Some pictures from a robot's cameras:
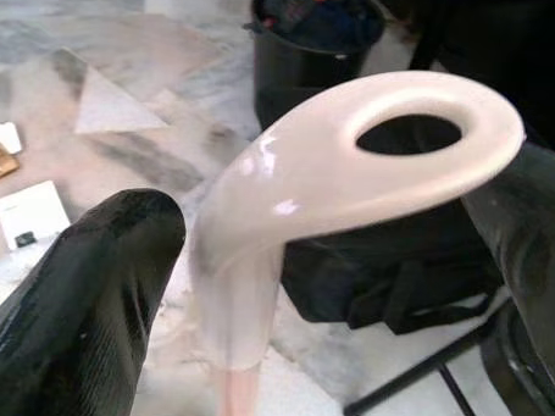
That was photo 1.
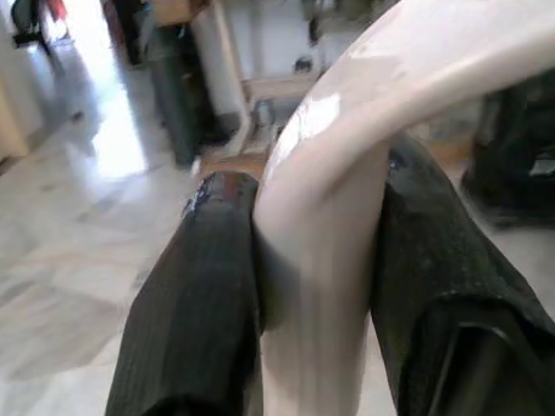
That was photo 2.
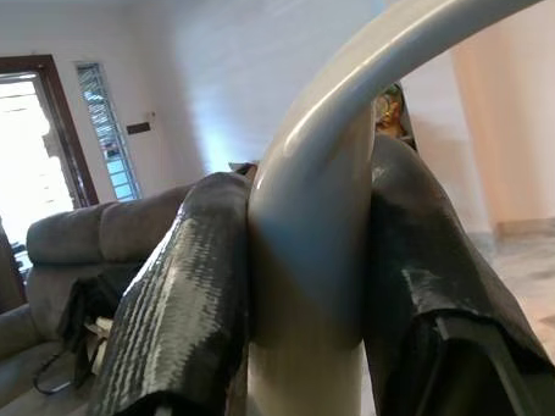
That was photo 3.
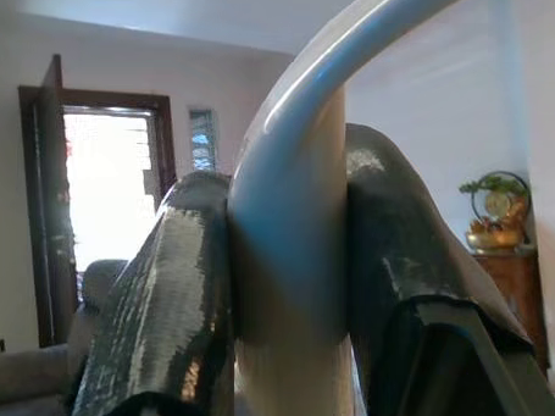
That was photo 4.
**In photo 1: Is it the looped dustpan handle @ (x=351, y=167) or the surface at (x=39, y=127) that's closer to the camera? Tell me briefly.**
Going with the looped dustpan handle @ (x=351, y=167).

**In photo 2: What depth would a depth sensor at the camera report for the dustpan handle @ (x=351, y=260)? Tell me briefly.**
The depth is 7.4cm.

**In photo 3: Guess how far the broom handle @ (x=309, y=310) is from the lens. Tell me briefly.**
Maybe 7.7cm.

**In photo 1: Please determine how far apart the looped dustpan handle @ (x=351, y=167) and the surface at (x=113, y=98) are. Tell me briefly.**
I'd say 120.4cm.

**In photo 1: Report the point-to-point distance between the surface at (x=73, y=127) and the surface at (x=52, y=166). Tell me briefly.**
About 12.2cm.

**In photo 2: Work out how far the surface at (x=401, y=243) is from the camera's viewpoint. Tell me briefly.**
The depth is 6.9cm.

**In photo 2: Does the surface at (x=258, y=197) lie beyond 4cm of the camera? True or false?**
True

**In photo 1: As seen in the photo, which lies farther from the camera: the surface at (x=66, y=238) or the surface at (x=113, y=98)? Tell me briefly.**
The surface at (x=113, y=98) is the farther one.

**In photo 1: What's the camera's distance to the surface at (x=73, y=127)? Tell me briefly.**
109.5cm.

